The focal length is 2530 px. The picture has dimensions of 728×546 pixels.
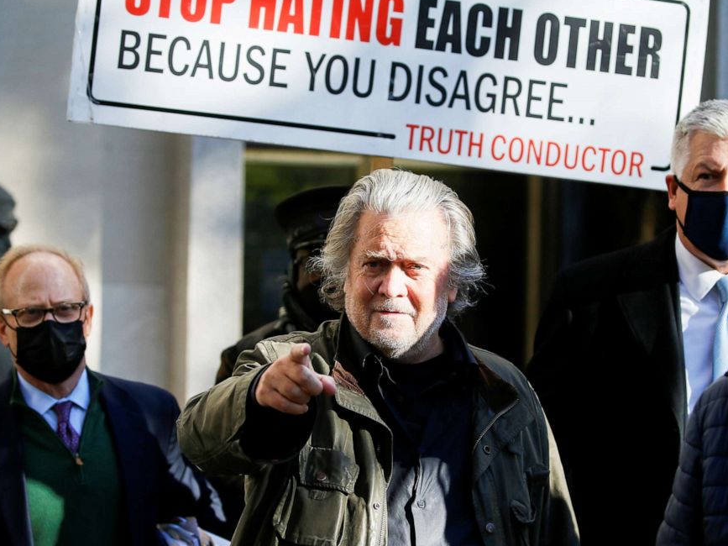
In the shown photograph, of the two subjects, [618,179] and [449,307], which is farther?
[618,179]

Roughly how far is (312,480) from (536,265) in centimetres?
1082

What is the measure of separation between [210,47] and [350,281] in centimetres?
166

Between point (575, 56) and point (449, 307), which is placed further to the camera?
point (575, 56)

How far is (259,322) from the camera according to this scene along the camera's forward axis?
13777 mm

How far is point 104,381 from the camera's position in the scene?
791 cm

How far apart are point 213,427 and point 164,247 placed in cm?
710

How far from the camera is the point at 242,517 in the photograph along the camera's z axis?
5654mm

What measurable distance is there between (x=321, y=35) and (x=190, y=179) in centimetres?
452

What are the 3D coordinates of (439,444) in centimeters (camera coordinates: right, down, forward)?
(18, 40, 594)

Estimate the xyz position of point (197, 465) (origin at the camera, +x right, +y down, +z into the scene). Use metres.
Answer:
(-0.37, 0.43, 5.63)

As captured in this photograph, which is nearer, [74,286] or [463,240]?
[463,240]

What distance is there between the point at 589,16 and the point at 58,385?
6.80 ft

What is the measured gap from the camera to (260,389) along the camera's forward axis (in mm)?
5197

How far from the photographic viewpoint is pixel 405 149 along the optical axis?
7761 millimetres

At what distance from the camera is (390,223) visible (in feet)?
20.1

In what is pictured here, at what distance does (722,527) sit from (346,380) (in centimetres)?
93

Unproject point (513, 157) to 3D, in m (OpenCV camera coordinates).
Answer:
(0.47, -0.36, 8.00)

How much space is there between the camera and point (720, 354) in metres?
7.07

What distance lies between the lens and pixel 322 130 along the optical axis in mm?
7684

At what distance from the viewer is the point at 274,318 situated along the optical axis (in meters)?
13.7
